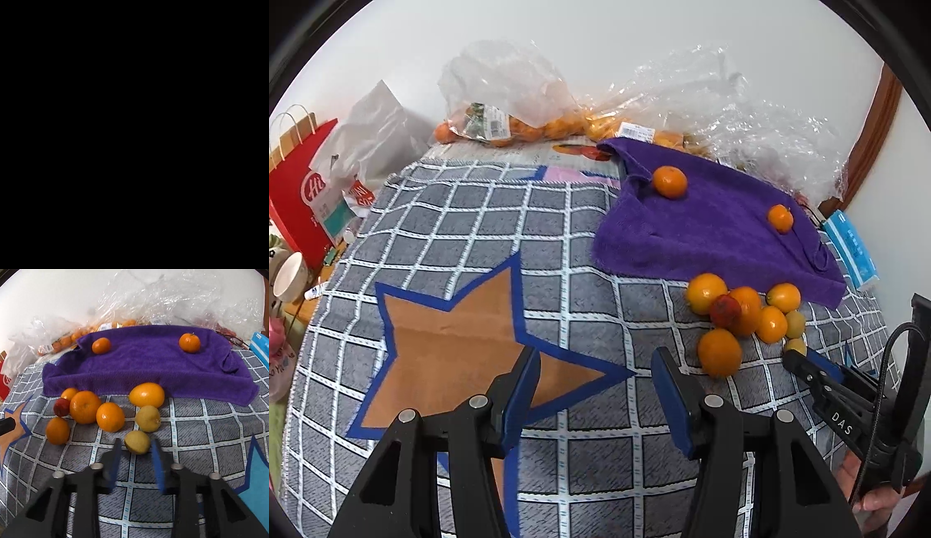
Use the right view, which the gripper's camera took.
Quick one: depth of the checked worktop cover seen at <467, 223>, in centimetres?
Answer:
Approximately 21.1 centimetres.
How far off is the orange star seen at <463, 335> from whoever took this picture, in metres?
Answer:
Approximately 0.149 metres.
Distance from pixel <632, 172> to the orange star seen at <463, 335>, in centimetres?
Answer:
Approximately 22.6 centimetres.
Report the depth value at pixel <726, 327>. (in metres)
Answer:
Approximately 0.167 metres.
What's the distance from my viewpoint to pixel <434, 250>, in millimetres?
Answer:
Approximately 186 millimetres.
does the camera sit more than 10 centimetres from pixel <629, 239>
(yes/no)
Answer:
Yes.
